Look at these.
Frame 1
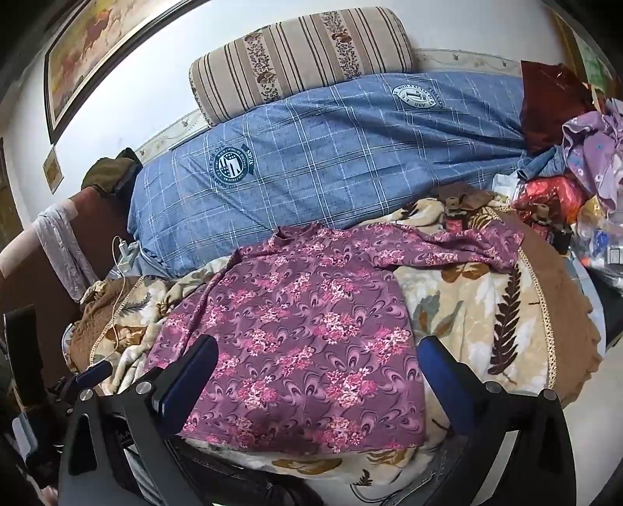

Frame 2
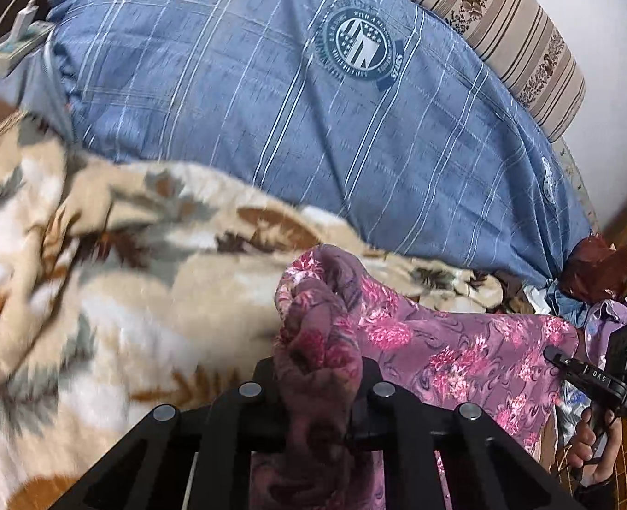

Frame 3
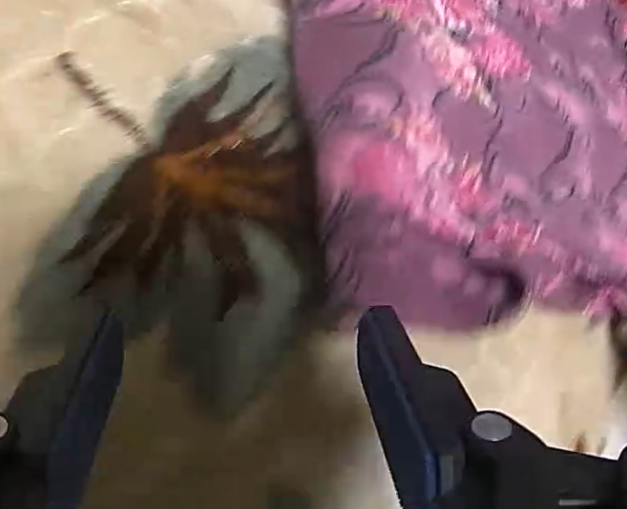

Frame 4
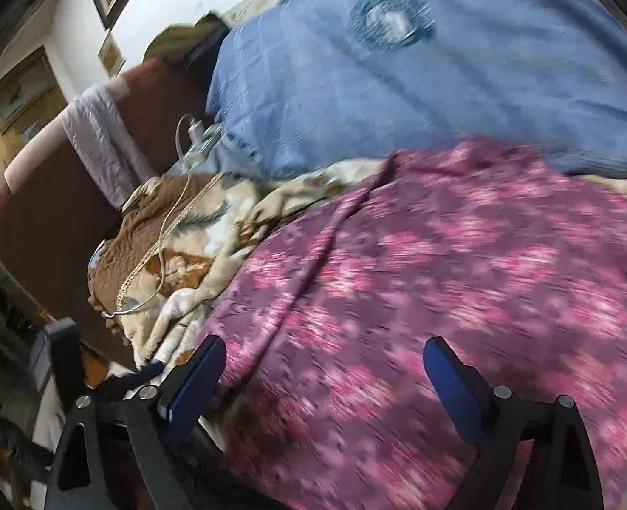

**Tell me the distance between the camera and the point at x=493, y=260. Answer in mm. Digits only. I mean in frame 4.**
232

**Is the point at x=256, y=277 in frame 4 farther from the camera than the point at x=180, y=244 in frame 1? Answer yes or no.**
no

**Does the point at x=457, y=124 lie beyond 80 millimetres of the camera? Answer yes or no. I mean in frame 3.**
yes

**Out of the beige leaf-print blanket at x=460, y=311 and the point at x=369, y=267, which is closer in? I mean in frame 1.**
beige leaf-print blanket at x=460, y=311

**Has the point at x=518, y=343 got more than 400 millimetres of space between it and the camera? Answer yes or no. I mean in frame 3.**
no

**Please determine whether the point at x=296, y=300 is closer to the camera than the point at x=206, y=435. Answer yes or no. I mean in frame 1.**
no

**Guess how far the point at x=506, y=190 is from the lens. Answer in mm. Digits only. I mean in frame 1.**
473

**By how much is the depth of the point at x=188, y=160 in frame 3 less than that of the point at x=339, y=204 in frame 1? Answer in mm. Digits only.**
459

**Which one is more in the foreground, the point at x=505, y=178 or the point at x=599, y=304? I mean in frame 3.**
point at x=505, y=178

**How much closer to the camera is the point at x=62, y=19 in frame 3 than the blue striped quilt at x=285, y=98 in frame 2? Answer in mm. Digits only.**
193

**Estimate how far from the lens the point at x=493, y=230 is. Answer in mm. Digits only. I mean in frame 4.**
251

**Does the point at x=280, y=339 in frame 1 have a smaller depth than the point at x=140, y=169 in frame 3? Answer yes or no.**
no

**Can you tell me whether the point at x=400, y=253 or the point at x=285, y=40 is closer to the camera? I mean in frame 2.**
point at x=285, y=40

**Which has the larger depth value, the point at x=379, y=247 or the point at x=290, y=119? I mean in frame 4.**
point at x=290, y=119

